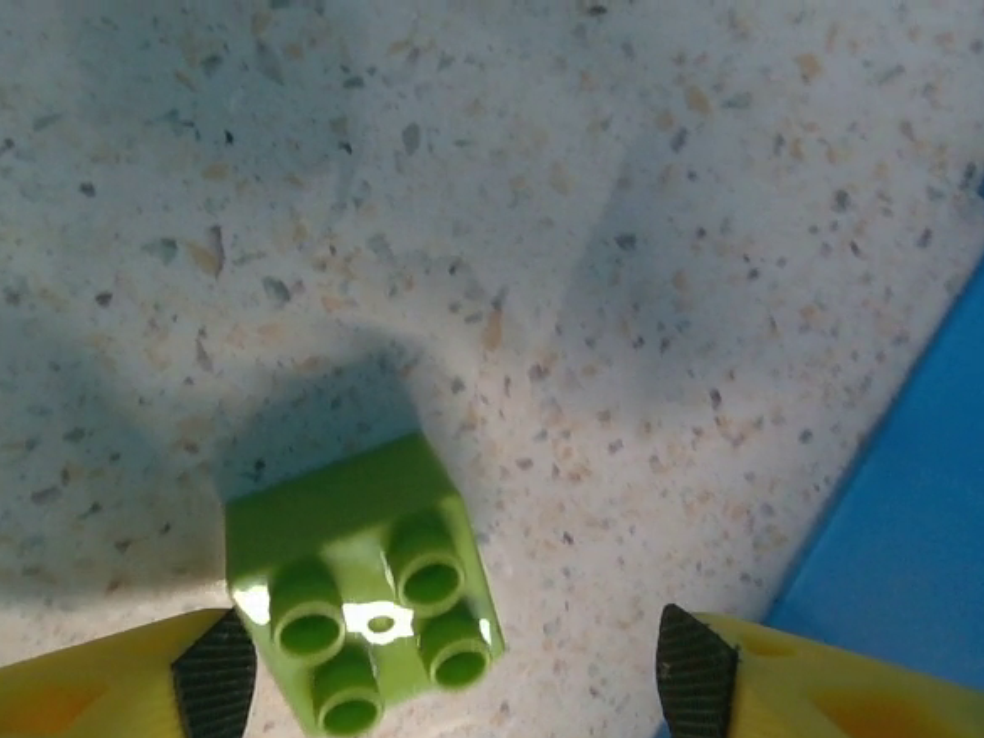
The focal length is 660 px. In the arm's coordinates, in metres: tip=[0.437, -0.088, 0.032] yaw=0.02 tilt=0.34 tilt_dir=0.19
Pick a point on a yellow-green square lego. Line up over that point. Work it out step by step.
Yellow-green square lego: pixel (364, 589)
Going straight down, the gripper lands at: (456, 642)
Gap right in the picture: about -0.012 m
Gap up in the picture: about 0.012 m
Picture right, in the arm's axes = (cos(yaw), sin(yaw)) = (cos(0.02), sin(0.02)) = (1.000, 0.020)
Picture up, in the arm's axes = (-sin(yaw), cos(yaw)) = (-0.020, 1.000)
Move = gap right * picture right + gap up * picture up = -0.012 * (1.000, 0.020) + 0.012 * (-0.020, 1.000) = (-0.012, 0.012) m
Goal = tip + move = (0.437, -0.088) + (-0.012, 0.012) = (0.425, -0.076) m
Distance to move = sqrt((-0.012)^2 + 0.012^2) = 0.017 m
Lined up before moving (within 0.02 m)? 0.017 < 0.02, so yes
